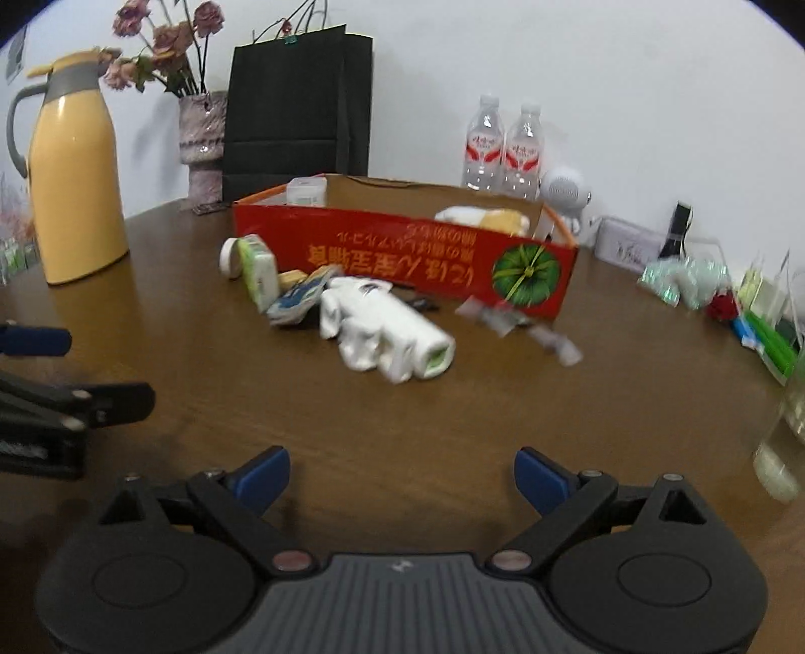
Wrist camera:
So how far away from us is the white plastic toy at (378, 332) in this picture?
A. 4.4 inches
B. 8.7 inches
B. 8.7 inches
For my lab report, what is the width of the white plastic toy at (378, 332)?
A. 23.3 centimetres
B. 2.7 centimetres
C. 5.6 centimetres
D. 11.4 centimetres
C. 5.6 centimetres
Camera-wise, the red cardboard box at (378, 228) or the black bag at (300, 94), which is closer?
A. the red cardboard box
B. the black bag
A. the red cardboard box
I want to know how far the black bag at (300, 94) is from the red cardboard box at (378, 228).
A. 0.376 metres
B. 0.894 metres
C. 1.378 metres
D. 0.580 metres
A. 0.376 metres
